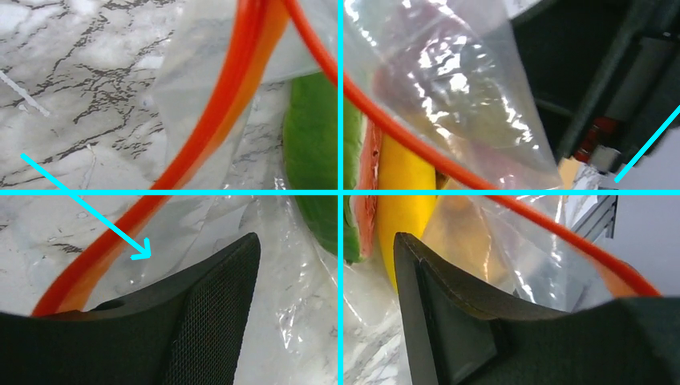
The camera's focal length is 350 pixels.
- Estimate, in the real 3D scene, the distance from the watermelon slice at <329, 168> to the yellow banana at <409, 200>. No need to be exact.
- About 6 cm.
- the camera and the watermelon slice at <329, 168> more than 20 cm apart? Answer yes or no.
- No.
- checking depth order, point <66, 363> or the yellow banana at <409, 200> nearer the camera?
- That would be point <66, 363>.
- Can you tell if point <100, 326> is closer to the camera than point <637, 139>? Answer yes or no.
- Yes.
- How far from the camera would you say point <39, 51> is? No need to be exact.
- Point <39, 51> sits about 11 cm away.
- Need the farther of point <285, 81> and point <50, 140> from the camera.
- That would be point <285, 81>.
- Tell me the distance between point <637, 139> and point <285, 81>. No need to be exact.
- My estimate is 14 cm.
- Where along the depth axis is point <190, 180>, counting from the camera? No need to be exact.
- The camera is 15 cm from point <190, 180>.
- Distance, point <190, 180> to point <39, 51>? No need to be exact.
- I get 6 cm.
